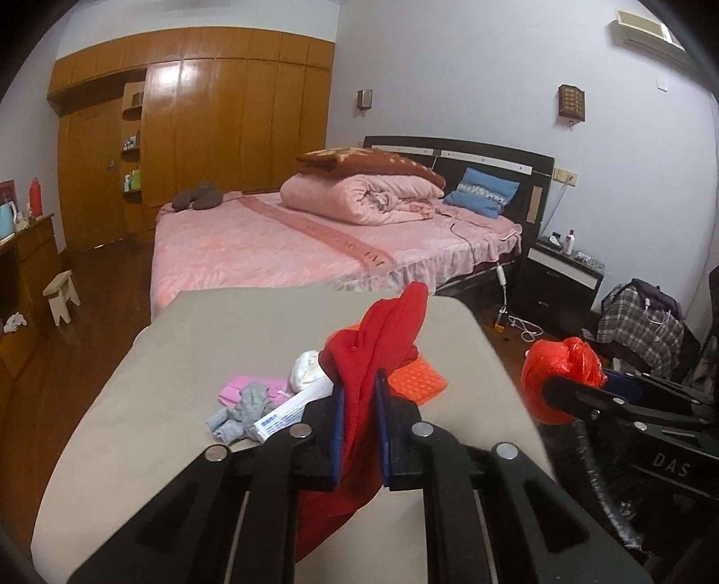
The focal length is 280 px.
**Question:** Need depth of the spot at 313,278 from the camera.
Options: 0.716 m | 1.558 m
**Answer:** 0.716 m

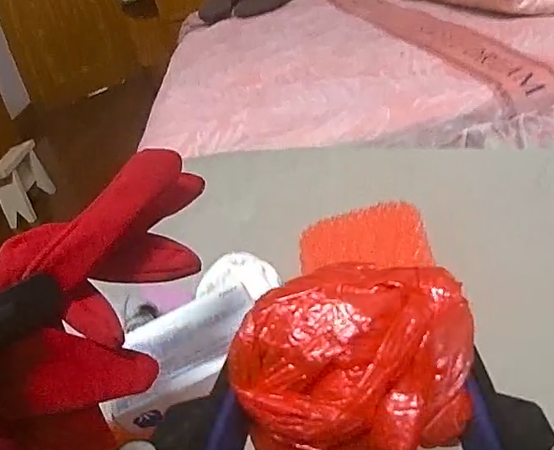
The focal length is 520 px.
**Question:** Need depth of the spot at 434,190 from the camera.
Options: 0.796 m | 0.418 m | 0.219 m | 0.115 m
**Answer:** 0.418 m

